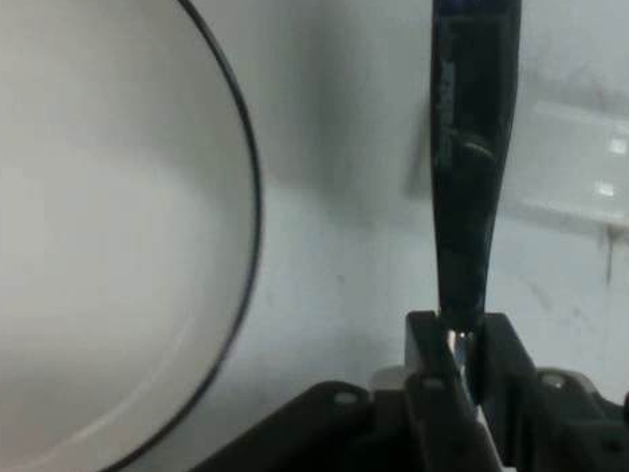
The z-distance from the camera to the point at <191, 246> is 10.3 inches.
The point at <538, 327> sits 10.7 inches from the camera.
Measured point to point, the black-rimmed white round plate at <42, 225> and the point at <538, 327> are 6.5 inches apart.
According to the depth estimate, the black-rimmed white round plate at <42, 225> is 10.3 inches from the camera.
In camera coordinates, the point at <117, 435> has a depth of 10.1 inches.
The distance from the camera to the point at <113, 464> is 9.7 inches.
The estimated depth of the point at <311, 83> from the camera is 10.0 inches.
